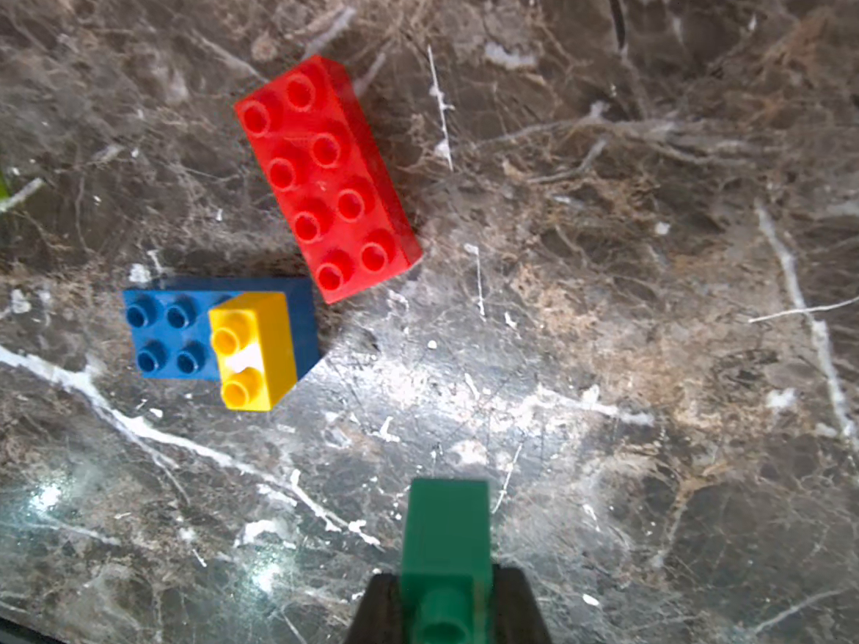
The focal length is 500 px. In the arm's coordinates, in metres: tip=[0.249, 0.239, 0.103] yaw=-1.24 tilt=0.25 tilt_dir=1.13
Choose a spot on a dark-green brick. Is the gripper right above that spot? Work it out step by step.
Dark-green brick: pixel (447, 533)
Going straight down, the gripper lands at: (449, 598)
Offset right in the picture ~ 0.000 m
Offset up in the picture ~ 0.015 m
Picture right, in the arm's axes = (cos(yaw), sin(yaw)) = (cos(-1.24), sin(-1.24)) = (0.325, -0.946)
Picture up, in the arm's axes = (-sin(yaw), cos(yaw)) = (0.946, 0.325)
Move = offset right * picture right + offset up * picture up = 0.000 * (0.325, -0.946) + 0.015 * (0.946, 0.325) = (0.014, 0.005) m
Goal = tip + move = (0.249, 0.239) + (0.014, 0.005) = (0.263, 0.244) m
Distance to move = sqrt(0.014**2 + 0.005**2) = 0.015 m
Lined up (within 0.02 m)? 0.015 < 0.02, so yes
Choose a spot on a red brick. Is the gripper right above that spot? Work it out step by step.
Red brick: pixel (328, 178)
Going straight down, the gripper lands at: (449, 598)
Offset right in the picture ~ -0.052 m
Offset up in the picture ~ 0.070 m
Picture right, in the arm's axes = (cos(yaw), sin(yaw)) = (cos(-1.24), sin(-1.24)) = (0.325, -0.946)
Picture up, in the arm's axes = (-sin(yaw), cos(yaw)) = (0.946, 0.325)
Move = offset right * picture right + offset up * picture up = -0.052 * (0.325, -0.946) + 0.070 * (0.946, 0.325) = (0.049, 0.072) m
Goal = tip + move = (0.249, 0.239) + (0.049, 0.072) = (0.298, 0.311) m
Distance to move = sqrt(0.049**2 + 0.072**2) = 0.087 m
Lined up (within 0.02 m)? 0.087 >= 0.02, so no
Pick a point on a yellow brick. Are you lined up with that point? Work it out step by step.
Yellow brick: pixel (252, 350)
Going straight down, the gripper lands at: (449, 598)
Offset right in the picture ~ -0.072 m
Offset up in the picture ~ 0.022 m
Picture right, in the arm's axes = (cos(yaw), sin(yaw)) = (cos(-1.24), sin(-1.24)) = (0.325, -0.946)
Picture up, in the arm's axes = (-sin(yaw), cos(yaw)) = (0.946, 0.325)
Move = offset right * picture right + offset up * picture up = -0.072 * (0.325, -0.946) + 0.022 * (0.946, 0.325) = (-0.003, 0.075) m
Goal = tip + move = (0.249, 0.239) + (-0.003, 0.075) = (0.246, 0.314) m
Distance to move = sqrt((-0.003)**2 + 0.075**2) = 0.075 m
Lined up (within 0.02 m)? 0.075 >= 0.02, so no
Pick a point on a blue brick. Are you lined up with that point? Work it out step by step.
Blue brick: pixel (171, 339)
Going straight down, the gripper lands at: (449, 598)
Offset right in the picture ~ -0.117 m
Offset up in the picture ~ 0.016 m
Picture right, in the arm's axes = (cos(yaw), sin(yaw)) = (cos(-1.24), sin(-1.24)) = (0.325, -0.946)
Picture up, in the arm's axes = (-sin(yaw), cos(yaw)) = (0.946, 0.325)
Move = offset right * picture right + offset up * picture up = -0.117 * (0.325, -0.946) + 0.016 * (0.946, 0.325) = (-0.023, 0.116) m
Goal = tip + move = (0.249, 0.239) + (-0.023, 0.116) = (0.226, 0.355) m
Distance to move = sqrt((-0.023)**2 + 0.116**2) = 0.118 m
Lined up (within 0.02 m)? 0.118 >= 0.02, so no
